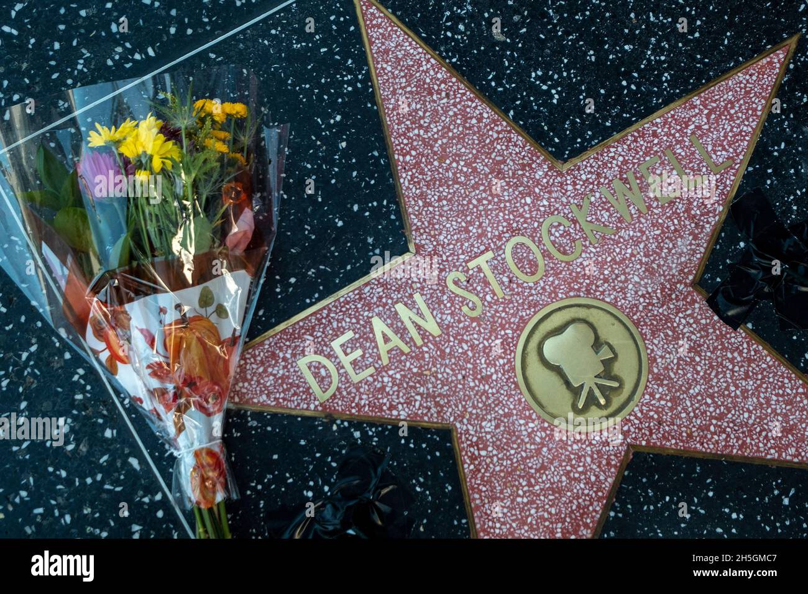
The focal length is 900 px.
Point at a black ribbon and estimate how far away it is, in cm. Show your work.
Location: (356, 503)
Endpoints: (277, 534), (401, 486)
Span in the image = sqrt((401 - 277)^2 + (534 - 486)^2) = 133 px
Real span: about 14.9 cm
Distance from the camera = focal length * real span / span in the image = 900 * 14.9 / 133 = 100.8 cm
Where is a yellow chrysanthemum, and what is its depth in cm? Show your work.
Location: (151, 145)
Endpoints: (130, 136), (178, 159)
Span in the image = sqrt((178 - 130)^2 + (159 - 136)^2) = 53 px
Real span: about 5.4 cm
Distance from the camera = focal length * real span / span in the image = 900 * 5.4 / 53 = 91.7 cm
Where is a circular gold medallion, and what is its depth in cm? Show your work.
Location: (581, 363)
Endpoints: (539, 312), (624, 415)
Span in the image = sqrt((624 - 539)^2 + (415 - 312)^2) = 134 px
Real span: about 16.0 cm
Distance from the camera = focal length * real span / span in the image = 900 * 16.0 / 134 = 107.5 cm
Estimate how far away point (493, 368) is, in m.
1.066
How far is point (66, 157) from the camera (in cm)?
95.4
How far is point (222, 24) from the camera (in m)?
1.089
